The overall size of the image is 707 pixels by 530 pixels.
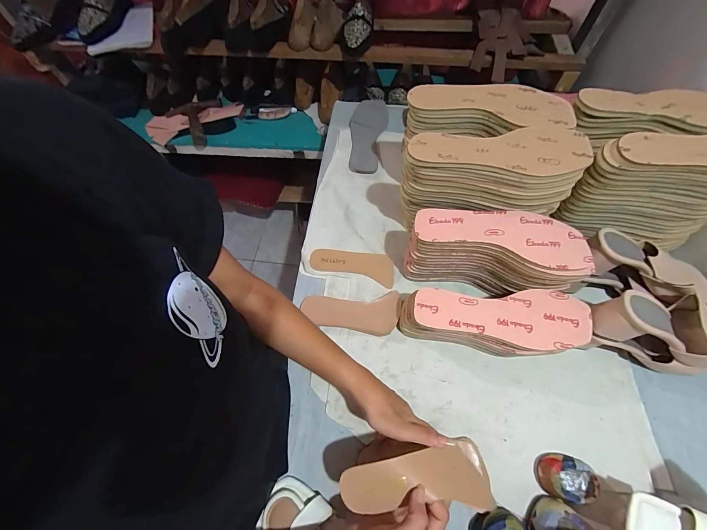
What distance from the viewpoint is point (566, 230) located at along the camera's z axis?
0.436 m

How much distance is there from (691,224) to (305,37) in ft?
2.882

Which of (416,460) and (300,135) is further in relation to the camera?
(300,135)

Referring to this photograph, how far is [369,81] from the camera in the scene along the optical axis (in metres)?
1.002

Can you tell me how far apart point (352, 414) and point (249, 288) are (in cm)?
23.9

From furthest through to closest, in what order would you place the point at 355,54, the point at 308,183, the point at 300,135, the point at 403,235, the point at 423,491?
the point at 308,183 → the point at 300,135 → the point at 355,54 → the point at 403,235 → the point at 423,491

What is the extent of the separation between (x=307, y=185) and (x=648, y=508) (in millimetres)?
1306

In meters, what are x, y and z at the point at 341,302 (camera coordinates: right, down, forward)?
(-0.020, 0.063, 0.522)

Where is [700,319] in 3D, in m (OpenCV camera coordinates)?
(0.522, 0.081, 0.468)

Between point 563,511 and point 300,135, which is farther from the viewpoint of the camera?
point 300,135

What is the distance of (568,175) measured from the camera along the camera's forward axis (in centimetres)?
40.9

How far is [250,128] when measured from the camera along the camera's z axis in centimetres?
96.9

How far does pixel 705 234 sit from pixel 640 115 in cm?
25.0

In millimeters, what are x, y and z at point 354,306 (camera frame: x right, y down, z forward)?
(1, 70, 517)

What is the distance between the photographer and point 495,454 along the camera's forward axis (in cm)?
43.0

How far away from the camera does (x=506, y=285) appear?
0.491 meters

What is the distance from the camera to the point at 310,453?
0.430m

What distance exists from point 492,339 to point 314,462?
11.68 inches

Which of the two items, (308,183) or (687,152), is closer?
(687,152)

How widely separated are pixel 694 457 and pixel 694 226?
1.111ft

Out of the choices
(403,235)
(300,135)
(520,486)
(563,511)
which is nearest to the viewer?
(563,511)

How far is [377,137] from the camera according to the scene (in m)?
0.723

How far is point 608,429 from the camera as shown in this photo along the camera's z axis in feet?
1.446
